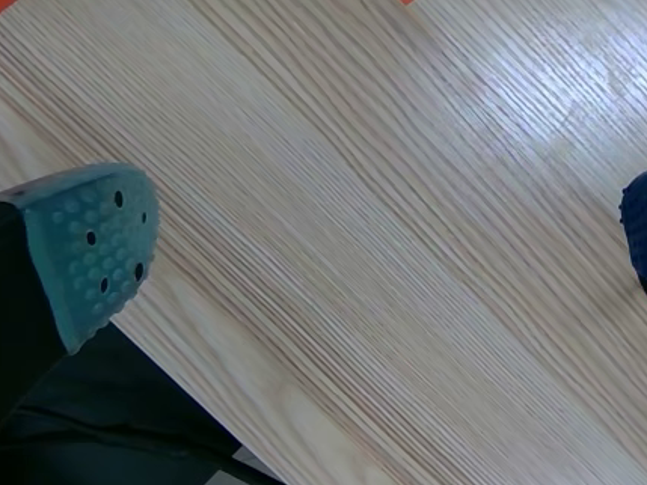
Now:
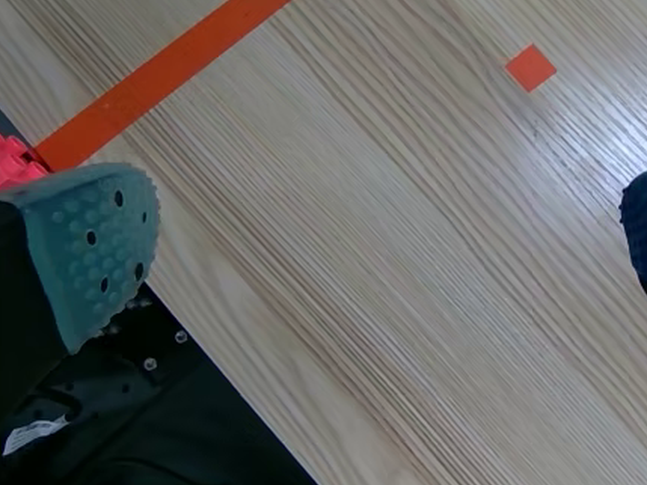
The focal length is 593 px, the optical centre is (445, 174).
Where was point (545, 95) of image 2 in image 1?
[423, 9]
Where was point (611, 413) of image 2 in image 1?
[493, 318]
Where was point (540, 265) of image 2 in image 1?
[421, 180]
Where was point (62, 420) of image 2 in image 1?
out of view
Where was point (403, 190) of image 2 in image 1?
[278, 108]
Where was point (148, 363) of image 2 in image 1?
hidden
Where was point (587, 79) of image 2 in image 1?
out of view
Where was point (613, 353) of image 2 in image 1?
[494, 261]
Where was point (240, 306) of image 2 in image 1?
hidden
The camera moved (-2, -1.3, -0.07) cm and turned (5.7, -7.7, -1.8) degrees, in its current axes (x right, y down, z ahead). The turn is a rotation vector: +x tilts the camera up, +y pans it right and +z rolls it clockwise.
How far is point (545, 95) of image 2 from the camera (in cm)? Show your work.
Match in image 1: (423, 9)
Lens distortion: small
With the camera's turn undone = (423, 9) rotated by (-5.7, 7.7, 1.8) degrees = (507, 71)
Disparity in x = 507 - 545 = -38 px
Pixels from centre = 507 - 445 = 62 px
Depth = (focal length · move right - pixels from centre · move ahead) / disparity = (593 · (-2) - 62 · (-0.07)) / (-38) = (-1186 - (-4.34)) / (-38) = -1181.66 / (-38) = 31.1 cm
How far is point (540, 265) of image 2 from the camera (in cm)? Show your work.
Match in image 1: (421, 180)
Lens distortion: small
With the camera's turn undone = (421, 180) rotated by (-5.7, 7.7, 1.8) degrees = (500, 240)
Disparity in x = 500 - 540 = -40 px
Pixels from centre = 500 - 445 = 55 px
Depth = (focal length · move right - pixels from centre · move ahead) / disparity = (593 · (-2) - 55 · (-0.07)) / (-40) = (-1186 - (-3.85)) / (-40) = -1182.15 / (-40) = 29.6 cm
